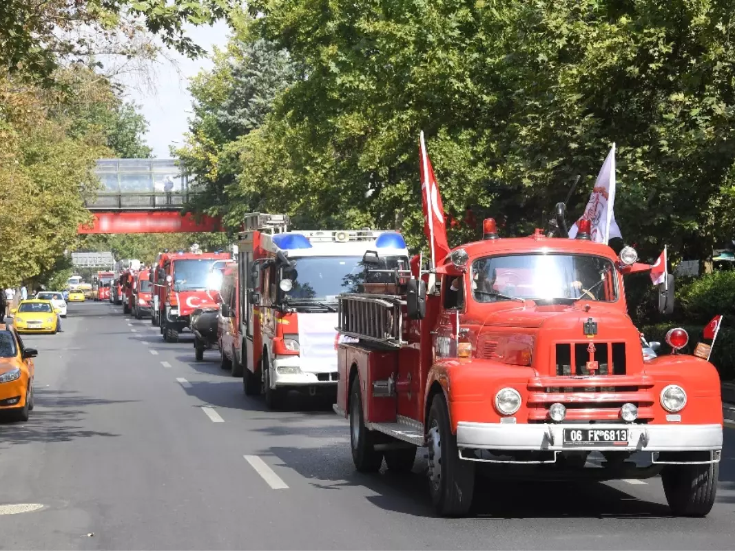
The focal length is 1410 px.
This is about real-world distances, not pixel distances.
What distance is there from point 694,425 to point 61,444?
9.09 metres

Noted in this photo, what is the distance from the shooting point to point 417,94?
34.1 metres

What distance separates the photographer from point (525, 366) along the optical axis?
34.2 feet

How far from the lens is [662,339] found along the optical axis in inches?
976

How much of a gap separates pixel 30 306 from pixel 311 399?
128ft

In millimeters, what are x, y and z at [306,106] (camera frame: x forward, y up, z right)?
(45791, 5490, -1990)

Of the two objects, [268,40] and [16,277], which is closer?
[268,40]

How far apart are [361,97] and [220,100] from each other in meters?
41.0

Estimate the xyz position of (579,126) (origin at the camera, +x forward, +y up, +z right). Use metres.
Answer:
(24.81, 2.63, 3.74)

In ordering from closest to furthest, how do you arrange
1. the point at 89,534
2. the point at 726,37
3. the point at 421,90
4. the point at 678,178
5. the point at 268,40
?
the point at 89,534 → the point at 726,37 → the point at 678,178 → the point at 421,90 → the point at 268,40

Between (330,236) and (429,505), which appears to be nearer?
(429,505)

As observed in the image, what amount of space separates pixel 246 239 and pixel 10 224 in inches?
1046

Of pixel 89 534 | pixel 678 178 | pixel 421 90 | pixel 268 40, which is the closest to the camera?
pixel 89 534

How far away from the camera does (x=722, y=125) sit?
23.1m

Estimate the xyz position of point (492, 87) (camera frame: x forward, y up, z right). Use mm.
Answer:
(34080, 4538, 3014)

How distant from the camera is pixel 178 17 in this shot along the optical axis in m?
17.1

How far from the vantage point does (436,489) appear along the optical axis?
1068 cm

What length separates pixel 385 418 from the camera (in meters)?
13.0

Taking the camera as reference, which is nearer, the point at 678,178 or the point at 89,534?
the point at 89,534

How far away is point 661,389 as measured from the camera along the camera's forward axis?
10.2 meters

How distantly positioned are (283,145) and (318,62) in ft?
29.9

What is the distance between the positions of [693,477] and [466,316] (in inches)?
87.5

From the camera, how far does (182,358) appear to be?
37.3 m
